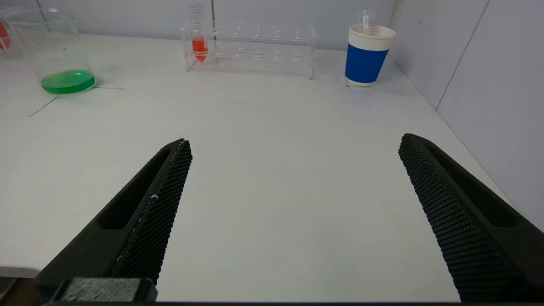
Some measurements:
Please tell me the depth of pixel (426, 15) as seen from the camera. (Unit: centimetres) About 48.9 centimetres
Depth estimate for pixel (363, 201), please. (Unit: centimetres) About 28.7 centimetres
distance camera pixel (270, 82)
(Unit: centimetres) About 49.6 centimetres
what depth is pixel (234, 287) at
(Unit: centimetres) About 21.1 centimetres
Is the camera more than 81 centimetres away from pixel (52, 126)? No
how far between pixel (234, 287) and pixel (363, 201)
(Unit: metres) About 0.155 metres
